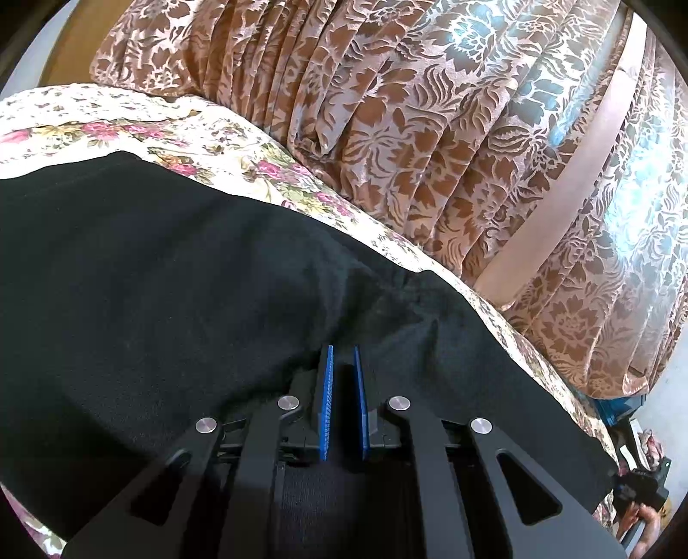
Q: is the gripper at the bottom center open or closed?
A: It's slightly open, with a narrow gap between the jaws.
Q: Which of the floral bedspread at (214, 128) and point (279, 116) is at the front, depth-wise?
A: the floral bedspread at (214, 128)
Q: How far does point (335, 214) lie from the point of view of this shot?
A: about 35.9 centimeters
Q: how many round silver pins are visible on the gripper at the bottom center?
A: Four silver pins
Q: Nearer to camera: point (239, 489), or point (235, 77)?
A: point (239, 489)
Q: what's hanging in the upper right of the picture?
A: It's a shiny brown curtain with a floral pattern.
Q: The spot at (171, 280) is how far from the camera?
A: about 10.5 centimeters
